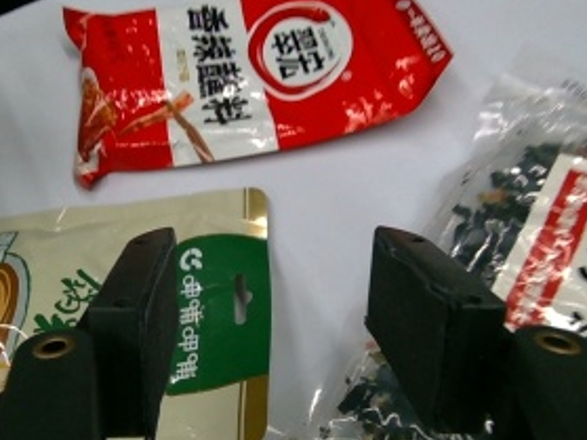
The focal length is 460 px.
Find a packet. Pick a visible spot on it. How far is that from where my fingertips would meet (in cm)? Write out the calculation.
Where the fingertips would meet: pixel (271, 256), depth ≈ 11.2 cm
Packet: pixel (289, 62), depth ≈ 28.1 cm
Forward = object depth - fingertip depth = 28.1 - 11.2 = 16.9 cm
Right of the fingertips ≈ 2.5 cm
Down from the fingertips ≈ -11.0 cm
Straight-line distance = √(forward² + right² + down²) = √(16.9² + 2.5² + (-11.0)²) = 20.3 cm
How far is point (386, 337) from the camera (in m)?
0.089
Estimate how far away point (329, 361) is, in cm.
19.1
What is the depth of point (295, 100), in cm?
26.2
